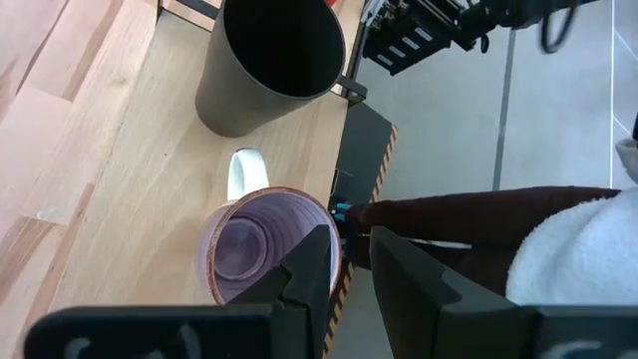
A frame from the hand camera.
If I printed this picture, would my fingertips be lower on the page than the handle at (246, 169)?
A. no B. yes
B
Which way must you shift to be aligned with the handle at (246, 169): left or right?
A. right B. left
B
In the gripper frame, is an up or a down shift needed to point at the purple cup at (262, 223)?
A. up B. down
B
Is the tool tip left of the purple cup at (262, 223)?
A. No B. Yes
A
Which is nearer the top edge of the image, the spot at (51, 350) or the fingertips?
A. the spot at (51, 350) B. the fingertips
B
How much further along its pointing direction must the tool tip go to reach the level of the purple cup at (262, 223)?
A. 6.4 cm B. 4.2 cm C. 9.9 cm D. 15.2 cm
D
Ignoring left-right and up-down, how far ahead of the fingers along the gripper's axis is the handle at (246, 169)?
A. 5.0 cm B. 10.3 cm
B
